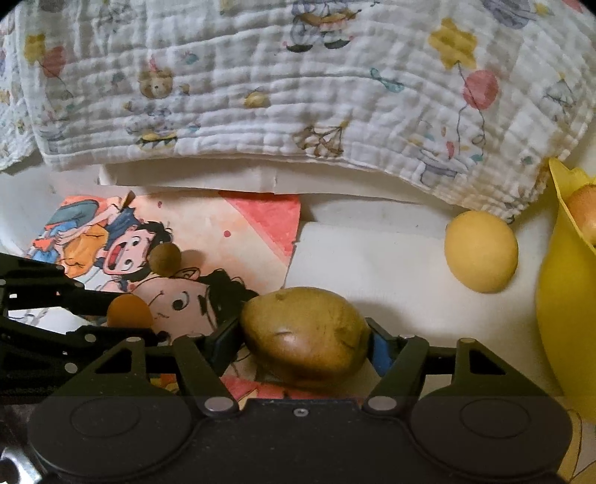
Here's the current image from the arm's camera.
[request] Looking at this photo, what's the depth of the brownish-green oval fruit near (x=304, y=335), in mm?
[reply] Looks like 107 mm.
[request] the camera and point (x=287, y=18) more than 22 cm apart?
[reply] No
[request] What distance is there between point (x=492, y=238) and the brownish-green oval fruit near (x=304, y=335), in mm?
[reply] I'd say 144 mm.
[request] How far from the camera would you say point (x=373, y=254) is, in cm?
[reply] It's about 21.4 cm away.
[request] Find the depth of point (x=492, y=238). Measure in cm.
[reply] Looks like 15.6 cm.
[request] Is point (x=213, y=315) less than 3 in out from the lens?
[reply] No
